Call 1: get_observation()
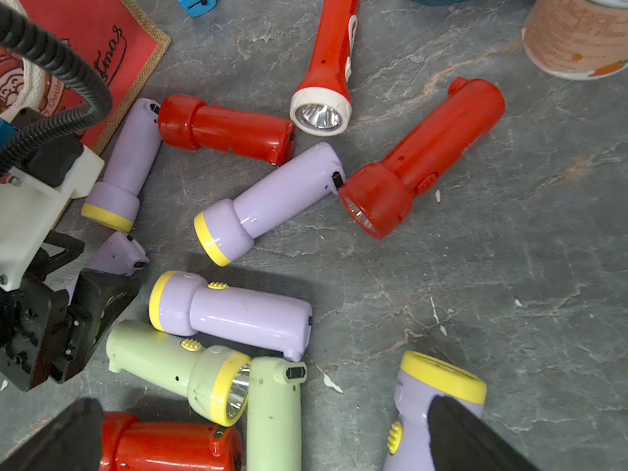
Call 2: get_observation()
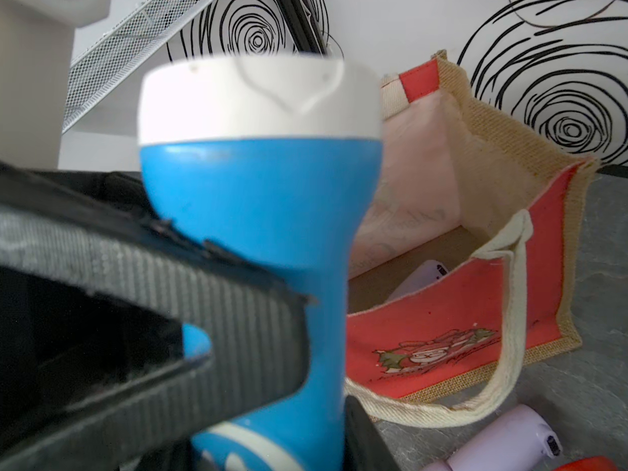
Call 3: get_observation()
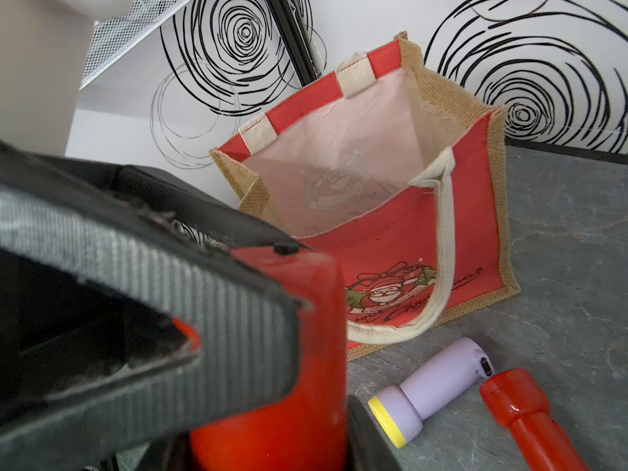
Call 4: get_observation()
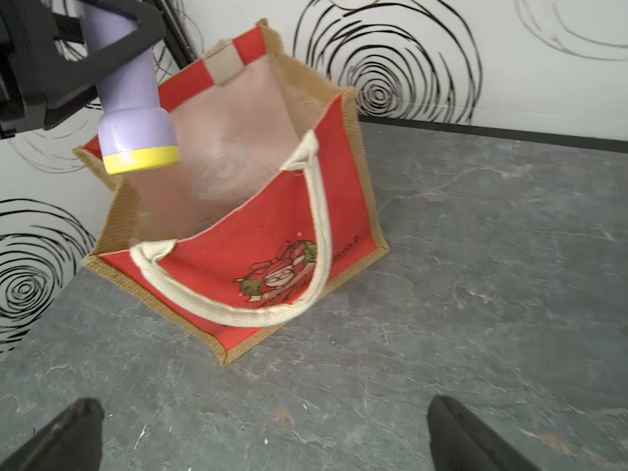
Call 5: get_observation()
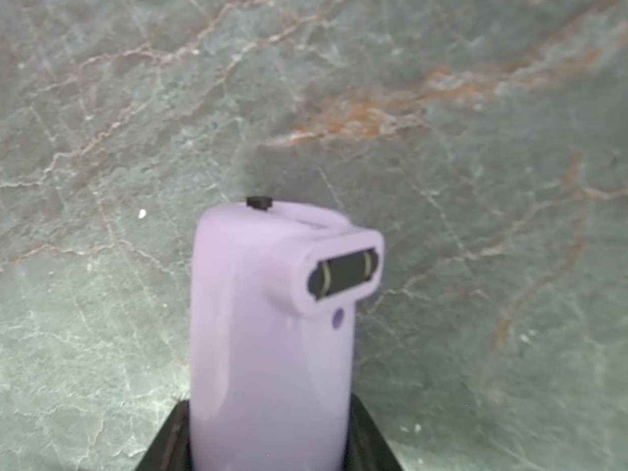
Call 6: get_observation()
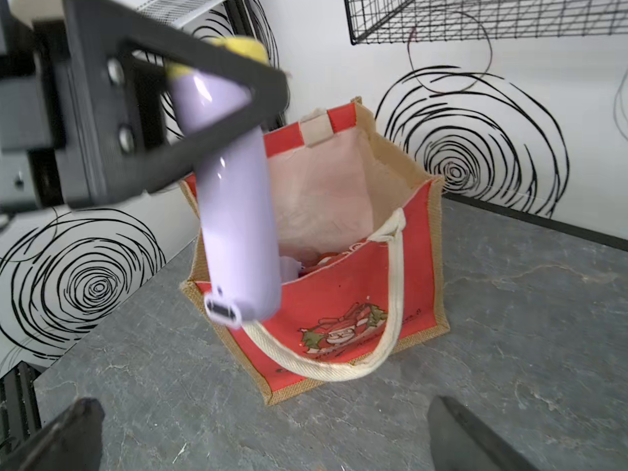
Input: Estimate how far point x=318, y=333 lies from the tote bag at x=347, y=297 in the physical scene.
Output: about 0.062 m
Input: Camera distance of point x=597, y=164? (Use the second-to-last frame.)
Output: about 0.081 m
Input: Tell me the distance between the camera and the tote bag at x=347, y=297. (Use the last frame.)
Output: about 0.322 m
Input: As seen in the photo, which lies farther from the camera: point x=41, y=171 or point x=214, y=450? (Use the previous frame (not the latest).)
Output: point x=41, y=171
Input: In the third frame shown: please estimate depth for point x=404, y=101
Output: about 0.421 m
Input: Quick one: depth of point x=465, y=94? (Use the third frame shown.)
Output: about 0.275 m
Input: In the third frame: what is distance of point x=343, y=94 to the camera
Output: about 0.405 m
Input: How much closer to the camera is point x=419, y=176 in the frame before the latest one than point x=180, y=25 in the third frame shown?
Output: 0.504 m
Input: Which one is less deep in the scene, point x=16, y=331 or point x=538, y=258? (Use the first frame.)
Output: point x=16, y=331
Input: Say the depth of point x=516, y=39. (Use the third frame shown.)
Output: about 0.496 m
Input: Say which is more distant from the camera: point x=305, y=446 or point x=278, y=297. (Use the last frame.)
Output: point x=305, y=446
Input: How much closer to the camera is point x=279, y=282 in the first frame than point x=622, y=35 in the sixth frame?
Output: 0.122 m
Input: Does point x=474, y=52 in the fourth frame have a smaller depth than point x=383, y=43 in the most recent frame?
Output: yes
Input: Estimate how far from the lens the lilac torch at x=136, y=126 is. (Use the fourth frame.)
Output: about 0.187 m
